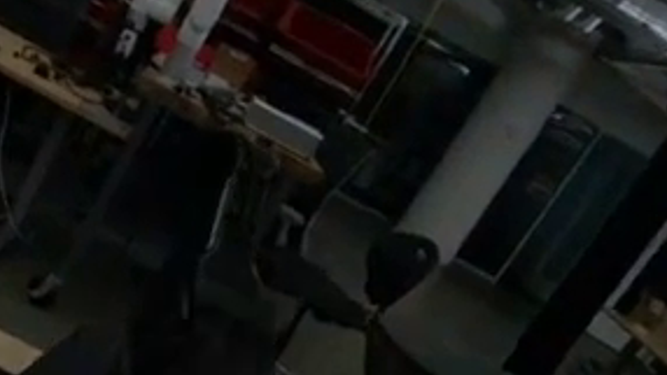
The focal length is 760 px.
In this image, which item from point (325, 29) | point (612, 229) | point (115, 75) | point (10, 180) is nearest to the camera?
point (612, 229)

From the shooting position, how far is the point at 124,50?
110.66 inches

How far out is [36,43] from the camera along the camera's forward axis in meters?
3.31

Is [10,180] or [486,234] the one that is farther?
[486,234]

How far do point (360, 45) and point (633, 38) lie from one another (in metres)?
2.02

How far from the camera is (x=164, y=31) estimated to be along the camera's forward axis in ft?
9.22

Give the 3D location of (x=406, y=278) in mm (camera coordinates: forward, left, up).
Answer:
(2971, -264, -349)

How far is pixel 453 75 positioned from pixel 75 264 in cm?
319.6

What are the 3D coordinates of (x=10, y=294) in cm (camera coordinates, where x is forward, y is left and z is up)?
(271.0, 123.2, -40.9)

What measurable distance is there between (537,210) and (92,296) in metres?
3.65

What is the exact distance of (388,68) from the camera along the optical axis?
5376mm

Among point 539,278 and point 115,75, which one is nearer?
point 115,75

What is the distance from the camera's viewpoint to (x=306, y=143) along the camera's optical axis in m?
3.04

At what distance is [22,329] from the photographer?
8.388 feet

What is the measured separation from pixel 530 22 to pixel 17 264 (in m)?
4.07

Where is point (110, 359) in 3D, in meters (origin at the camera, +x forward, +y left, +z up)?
(0.084, 0.026, -0.020)

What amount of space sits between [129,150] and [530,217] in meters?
3.65

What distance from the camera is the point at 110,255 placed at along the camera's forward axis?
3425mm

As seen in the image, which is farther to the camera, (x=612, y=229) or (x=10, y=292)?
(x=10, y=292)

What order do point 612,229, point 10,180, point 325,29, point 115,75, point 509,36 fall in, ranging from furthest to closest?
1. point 509,36
2. point 325,29
3. point 10,180
4. point 115,75
5. point 612,229

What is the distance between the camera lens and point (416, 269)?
2989 mm

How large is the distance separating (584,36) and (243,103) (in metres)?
3.51

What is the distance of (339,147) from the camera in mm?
3392
